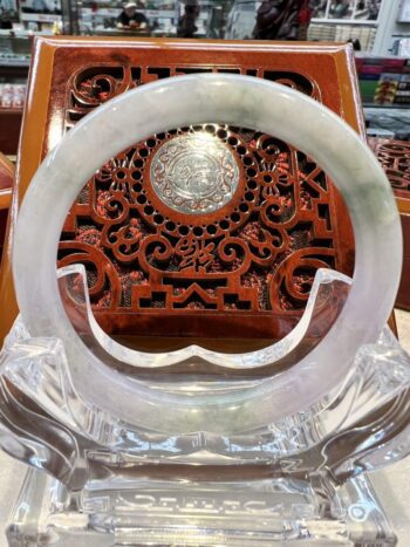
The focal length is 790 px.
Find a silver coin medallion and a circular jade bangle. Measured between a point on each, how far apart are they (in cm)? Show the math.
Silver coin medallion: pixel (195, 173), depth: about 20.4 cm
Circular jade bangle: pixel (185, 113), depth: about 15.2 cm
Difference in the image plane: about 0.5 cm
Depth difference = 20.4 - 15.2 = 5.2 cm
Total distance = sqrt(difference in the image plane^2 + depth difference^2) = sqrt(0.5^2 + 5.2^2) = 5.2 cm
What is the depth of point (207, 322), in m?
0.201
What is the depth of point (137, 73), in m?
0.212
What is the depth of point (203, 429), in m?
0.163
